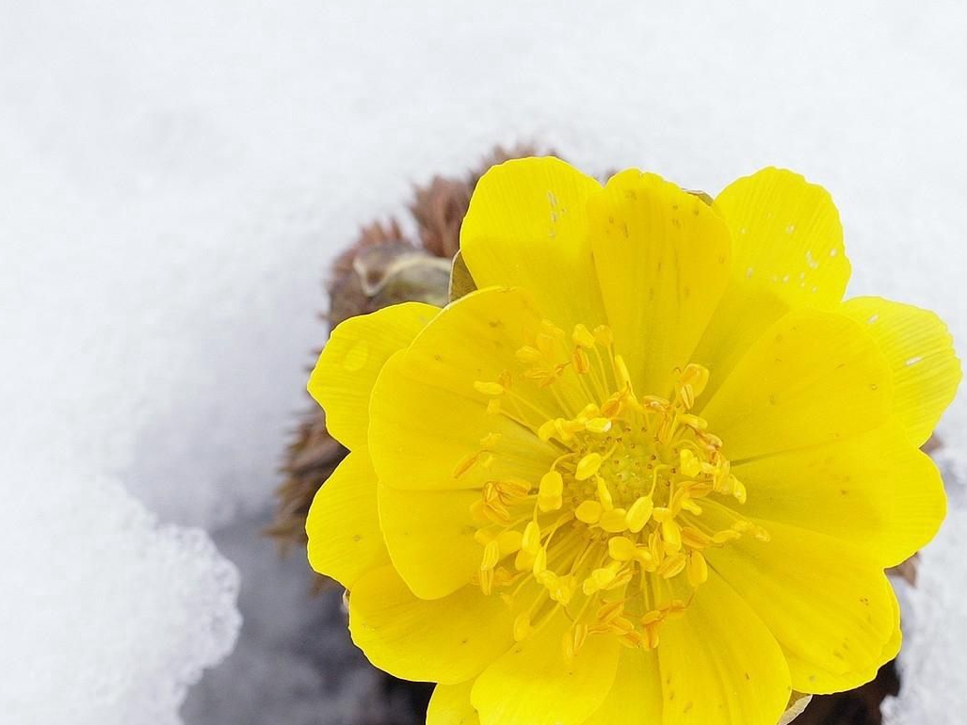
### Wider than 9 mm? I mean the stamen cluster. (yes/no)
yes

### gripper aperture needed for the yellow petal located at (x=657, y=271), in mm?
about 8 mm

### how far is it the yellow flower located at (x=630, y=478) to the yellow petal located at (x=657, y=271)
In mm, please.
about 13 mm

